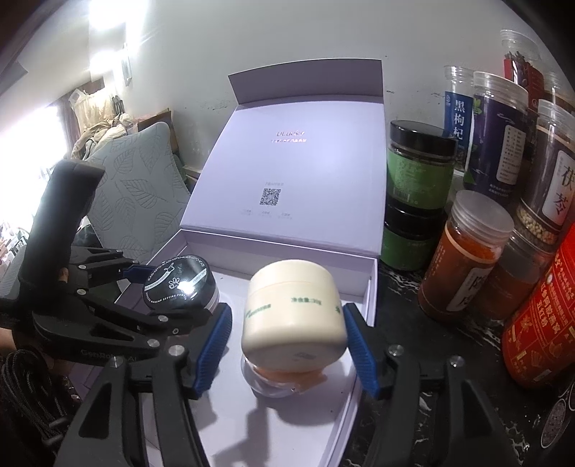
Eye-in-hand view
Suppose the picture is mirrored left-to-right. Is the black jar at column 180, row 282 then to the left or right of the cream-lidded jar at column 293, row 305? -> right
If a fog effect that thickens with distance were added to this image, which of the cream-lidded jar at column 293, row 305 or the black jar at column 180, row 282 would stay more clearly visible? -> the cream-lidded jar
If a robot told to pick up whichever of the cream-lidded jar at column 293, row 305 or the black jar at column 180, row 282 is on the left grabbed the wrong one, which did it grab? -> the cream-lidded jar
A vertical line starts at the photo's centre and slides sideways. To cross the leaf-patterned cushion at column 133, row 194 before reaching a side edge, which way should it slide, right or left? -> left
